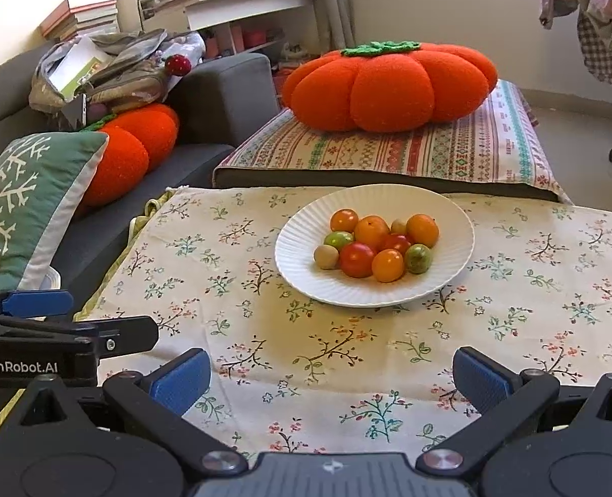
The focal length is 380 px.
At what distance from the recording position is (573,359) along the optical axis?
0.26 meters

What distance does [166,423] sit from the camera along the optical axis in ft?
0.22

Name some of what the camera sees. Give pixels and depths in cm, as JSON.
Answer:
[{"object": "floral tablecloth", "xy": [561, 284], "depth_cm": 33.0}, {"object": "white ridged plate", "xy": [294, 249], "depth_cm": 41.2}]

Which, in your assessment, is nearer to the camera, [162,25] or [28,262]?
[28,262]

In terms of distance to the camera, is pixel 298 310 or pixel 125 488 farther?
pixel 298 310

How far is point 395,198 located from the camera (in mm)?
453

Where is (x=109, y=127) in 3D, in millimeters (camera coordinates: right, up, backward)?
(-365, 225, -602)

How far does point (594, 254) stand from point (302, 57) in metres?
1.90

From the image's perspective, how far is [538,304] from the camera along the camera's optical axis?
0.32 m

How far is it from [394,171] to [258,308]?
0.27 meters

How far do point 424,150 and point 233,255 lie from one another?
302mm

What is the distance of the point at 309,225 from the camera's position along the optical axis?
1.460 ft

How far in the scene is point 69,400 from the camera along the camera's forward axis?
6.7 centimetres

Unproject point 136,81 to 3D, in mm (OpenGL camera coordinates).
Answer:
(-343, 334, -646)

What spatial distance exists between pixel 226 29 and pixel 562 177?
5.252ft

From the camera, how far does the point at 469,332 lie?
31.7cm

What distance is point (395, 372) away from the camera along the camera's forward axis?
29.8 cm

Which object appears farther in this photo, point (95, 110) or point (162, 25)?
point (162, 25)
